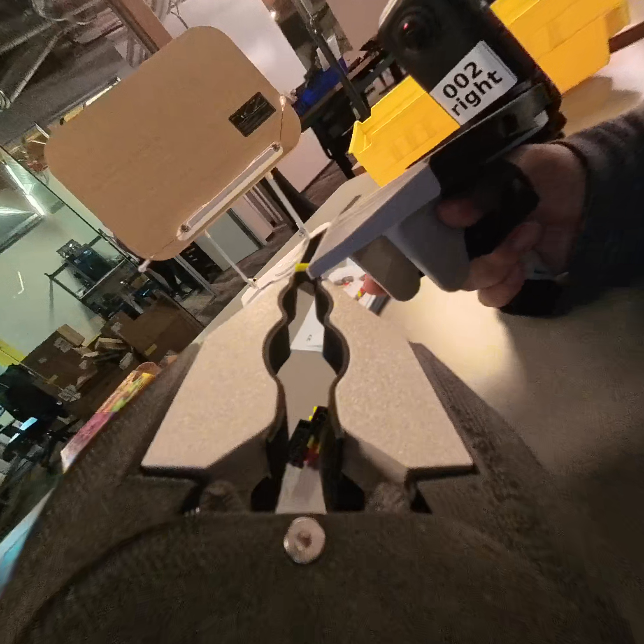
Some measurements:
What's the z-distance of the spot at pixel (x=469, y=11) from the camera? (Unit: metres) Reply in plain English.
The scene depth at the spot at pixel (x=469, y=11) is 0.169 m.
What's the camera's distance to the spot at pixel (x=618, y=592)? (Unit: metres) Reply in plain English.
The spot at pixel (x=618, y=592) lies at roughly 0.115 m from the camera.
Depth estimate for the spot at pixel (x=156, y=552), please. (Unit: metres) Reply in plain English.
In camera coordinates, the spot at pixel (x=156, y=552) has a depth of 0.048 m.
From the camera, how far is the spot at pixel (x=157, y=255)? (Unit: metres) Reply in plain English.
In camera coordinates, the spot at pixel (x=157, y=255) has a depth of 0.481 m.
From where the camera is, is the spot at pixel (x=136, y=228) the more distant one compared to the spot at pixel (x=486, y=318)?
yes
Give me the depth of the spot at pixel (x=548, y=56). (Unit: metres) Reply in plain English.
The distance between the camera and the spot at pixel (x=548, y=56) comes out to 0.365 m.
